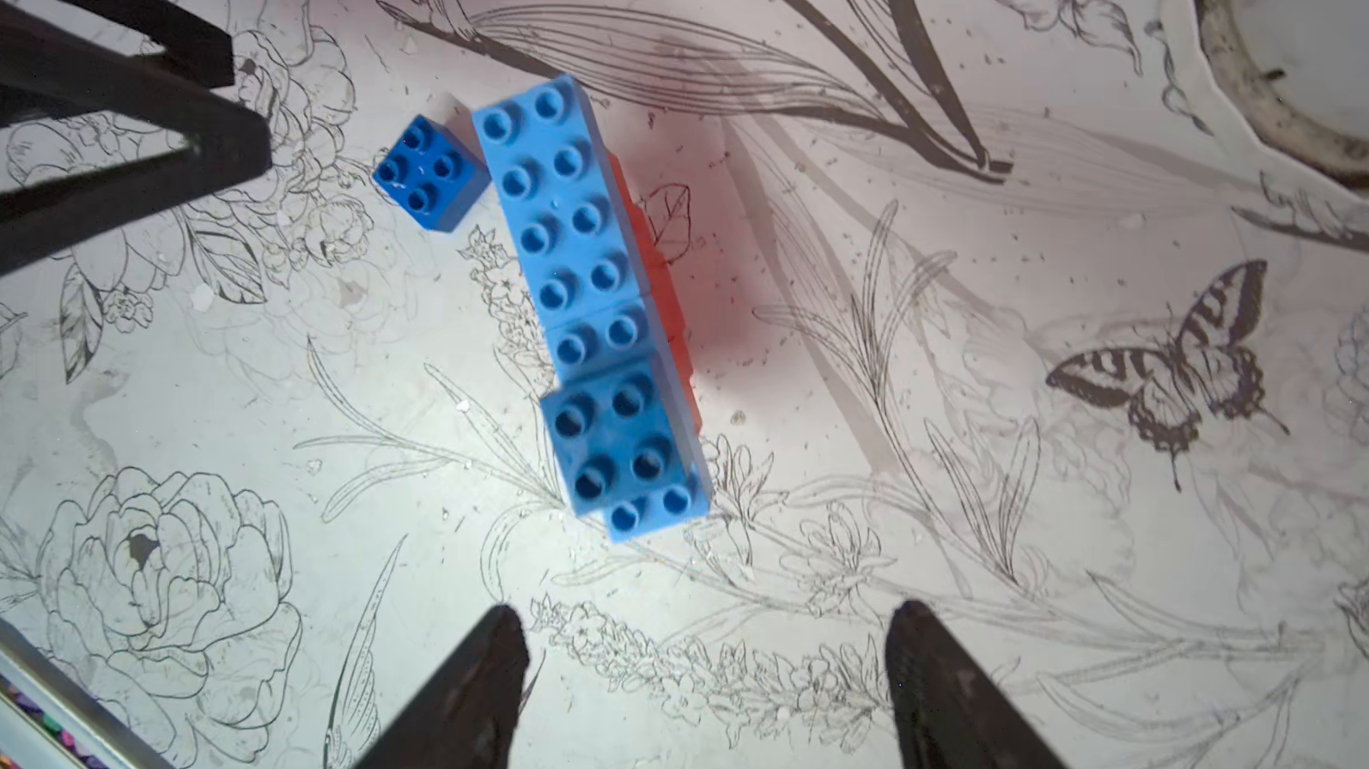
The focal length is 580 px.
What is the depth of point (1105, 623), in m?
0.24
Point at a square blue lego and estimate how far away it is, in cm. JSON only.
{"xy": [429, 174], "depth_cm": 23.2}
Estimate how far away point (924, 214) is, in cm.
23.7
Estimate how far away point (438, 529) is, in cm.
25.8
